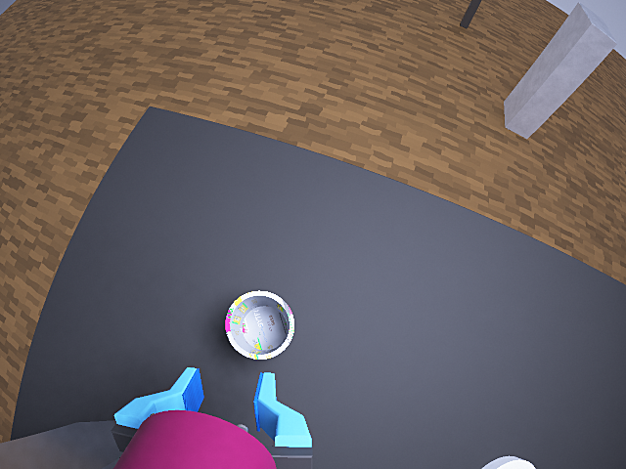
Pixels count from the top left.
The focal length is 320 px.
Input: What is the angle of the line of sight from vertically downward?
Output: approx. 20 deg
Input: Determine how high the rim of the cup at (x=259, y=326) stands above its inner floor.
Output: approx. 5 cm
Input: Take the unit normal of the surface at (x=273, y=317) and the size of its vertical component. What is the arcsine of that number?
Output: approx. 90 deg
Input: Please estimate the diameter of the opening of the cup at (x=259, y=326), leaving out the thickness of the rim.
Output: approx. 4 cm
